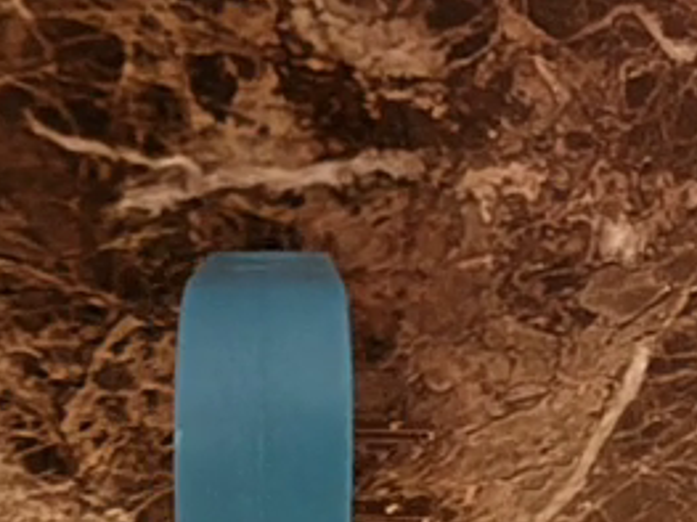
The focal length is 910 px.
1. What distance is the spot at pixel 284,351 from the camera at in cm? Round it.
Approx. 8 cm
2. please estimate depth for the spot at pixel 168,41
(in cm) Round it.
Approx. 13 cm
3. Would you say the spot at pixel 695,459 or the spot at pixel 306,284 is farther from the camera?
The spot at pixel 695,459
